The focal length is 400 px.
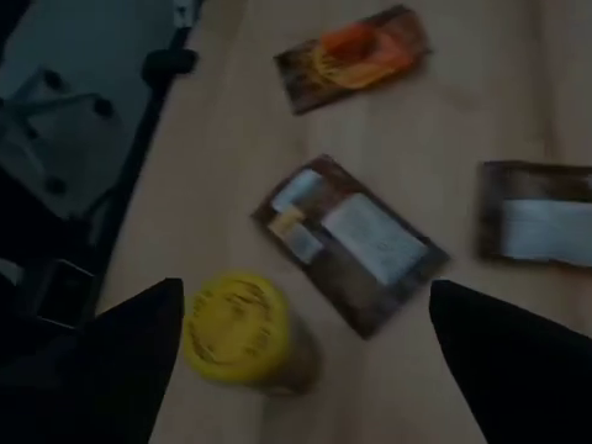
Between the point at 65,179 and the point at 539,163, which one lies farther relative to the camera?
the point at 65,179

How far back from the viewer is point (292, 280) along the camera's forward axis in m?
0.28

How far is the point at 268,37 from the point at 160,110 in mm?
132

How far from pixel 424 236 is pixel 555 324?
0.666 ft

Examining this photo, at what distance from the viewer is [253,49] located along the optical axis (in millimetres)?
402

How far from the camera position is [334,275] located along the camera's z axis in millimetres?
275

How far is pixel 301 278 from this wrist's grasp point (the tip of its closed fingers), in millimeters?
176

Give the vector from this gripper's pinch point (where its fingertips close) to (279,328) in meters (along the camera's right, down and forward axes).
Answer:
(-0.012, 0.027, 0.061)

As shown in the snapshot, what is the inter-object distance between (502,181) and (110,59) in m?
2.12

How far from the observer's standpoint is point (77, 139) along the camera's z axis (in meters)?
1.72

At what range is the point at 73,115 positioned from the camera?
1.80 m

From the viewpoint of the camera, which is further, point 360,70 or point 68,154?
point 68,154

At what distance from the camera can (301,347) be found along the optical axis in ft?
0.68

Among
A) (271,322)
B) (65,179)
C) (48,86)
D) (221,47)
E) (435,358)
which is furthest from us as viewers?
(48,86)

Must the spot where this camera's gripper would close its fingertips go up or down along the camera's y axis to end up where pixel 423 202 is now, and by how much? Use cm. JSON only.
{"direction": "up", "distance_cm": 3.3}

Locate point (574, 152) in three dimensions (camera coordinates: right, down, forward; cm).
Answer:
(19.5, -4.9, 28.9)

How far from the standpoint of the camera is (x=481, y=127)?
312mm

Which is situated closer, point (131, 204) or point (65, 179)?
point (131, 204)

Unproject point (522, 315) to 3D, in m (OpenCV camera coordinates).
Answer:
(0.046, 0.019, 0.083)

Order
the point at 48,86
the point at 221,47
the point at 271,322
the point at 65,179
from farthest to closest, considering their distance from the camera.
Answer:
the point at 48,86, the point at 65,179, the point at 221,47, the point at 271,322

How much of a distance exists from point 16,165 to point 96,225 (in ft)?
5.75

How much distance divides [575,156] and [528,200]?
0.181 ft

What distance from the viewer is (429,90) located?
33.7 cm

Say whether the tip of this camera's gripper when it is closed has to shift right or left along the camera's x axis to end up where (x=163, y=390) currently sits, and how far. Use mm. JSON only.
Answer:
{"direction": "left", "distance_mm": 36}

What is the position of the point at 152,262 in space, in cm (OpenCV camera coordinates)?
(-11.5, 3.2, 31.2)

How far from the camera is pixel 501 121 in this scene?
31.1 centimetres

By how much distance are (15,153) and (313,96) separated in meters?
1.91
